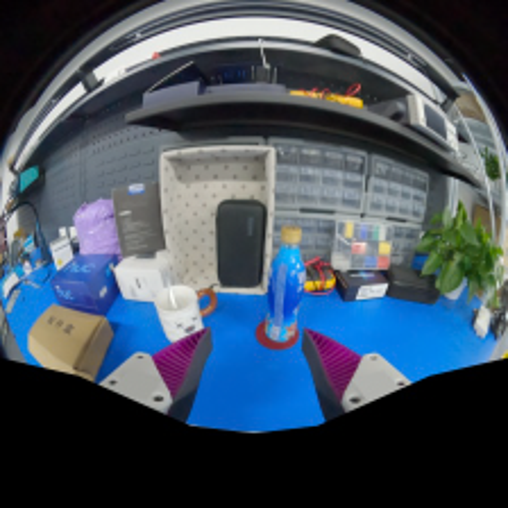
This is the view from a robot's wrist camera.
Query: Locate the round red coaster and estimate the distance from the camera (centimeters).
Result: (x=275, y=345), 45 cm
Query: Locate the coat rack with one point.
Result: I can't find the coat rack in this picture.
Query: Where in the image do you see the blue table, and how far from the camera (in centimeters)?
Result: (x=255, y=386), 35 cm
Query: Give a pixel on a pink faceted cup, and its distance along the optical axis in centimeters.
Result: I don't see the pink faceted cup anywhere in the frame.
